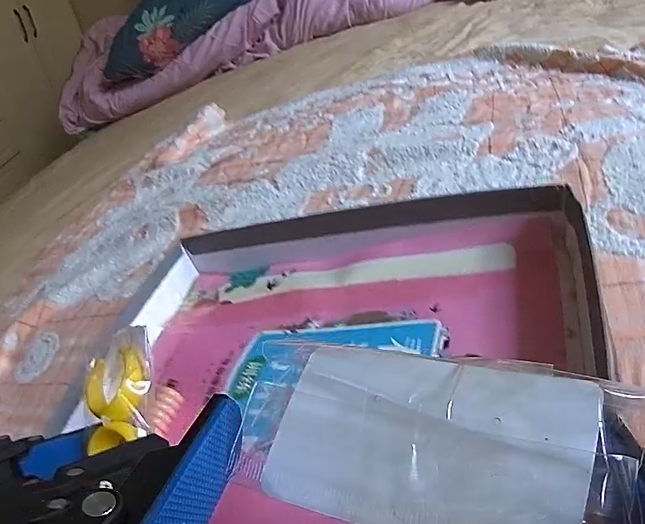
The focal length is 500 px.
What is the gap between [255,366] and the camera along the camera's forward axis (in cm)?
29.1

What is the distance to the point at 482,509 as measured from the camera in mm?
81

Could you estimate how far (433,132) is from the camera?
0.50 meters

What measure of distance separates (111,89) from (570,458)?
1.76 meters

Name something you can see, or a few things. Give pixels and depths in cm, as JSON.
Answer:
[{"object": "box", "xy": [582, 261], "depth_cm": 22.6}, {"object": "white card", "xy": [438, 453], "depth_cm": 9.2}]

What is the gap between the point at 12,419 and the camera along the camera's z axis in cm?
35.5

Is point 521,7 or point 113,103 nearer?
point 521,7

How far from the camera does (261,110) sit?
86.7 cm

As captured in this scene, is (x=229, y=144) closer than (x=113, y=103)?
Yes

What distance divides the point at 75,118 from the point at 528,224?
1.74m

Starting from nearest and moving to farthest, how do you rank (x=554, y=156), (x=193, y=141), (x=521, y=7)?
(x=554, y=156)
(x=193, y=141)
(x=521, y=7)

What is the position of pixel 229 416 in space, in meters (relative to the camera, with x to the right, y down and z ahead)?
(-0.022, 0.035, 0.110)

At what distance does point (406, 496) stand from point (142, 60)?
1.63 metres

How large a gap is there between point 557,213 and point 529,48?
1.428 ft

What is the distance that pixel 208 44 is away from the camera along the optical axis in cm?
143.8

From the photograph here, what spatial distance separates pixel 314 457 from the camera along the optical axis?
0.340ft

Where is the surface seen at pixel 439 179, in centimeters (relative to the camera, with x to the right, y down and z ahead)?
(10.0, -7.2, 41.5)

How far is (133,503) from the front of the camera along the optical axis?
7.7 cm
